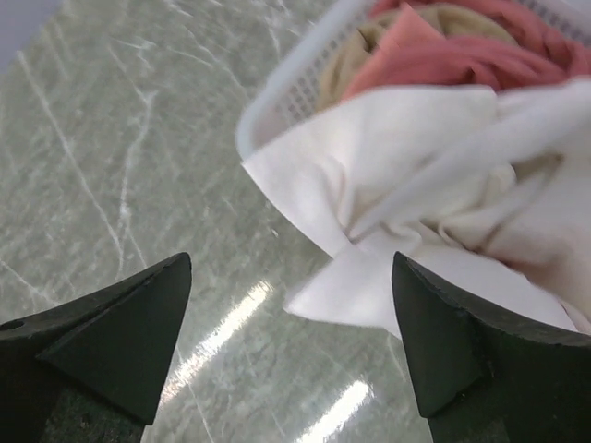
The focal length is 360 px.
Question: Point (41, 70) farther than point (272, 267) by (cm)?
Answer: It's 7.3 cm farther away.

